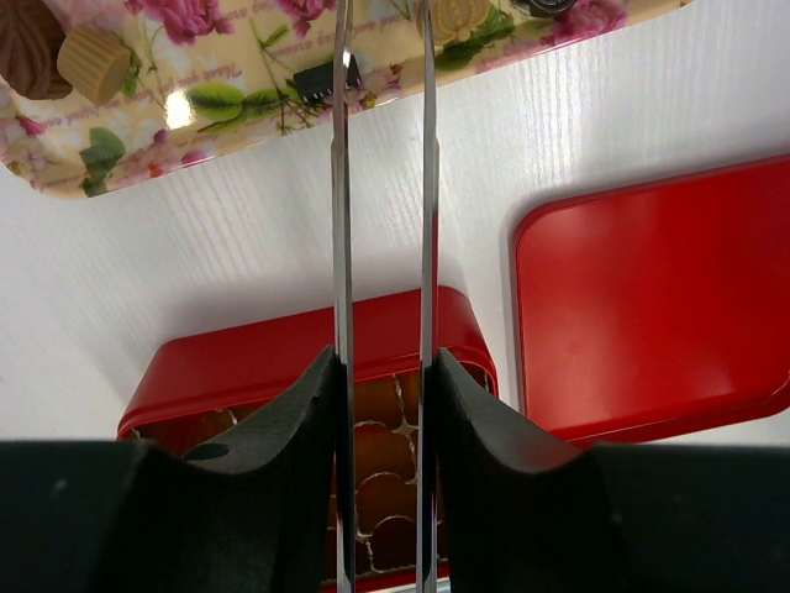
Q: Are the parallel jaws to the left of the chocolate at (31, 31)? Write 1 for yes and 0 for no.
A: 0
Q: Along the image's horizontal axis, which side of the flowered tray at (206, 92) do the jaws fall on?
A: right
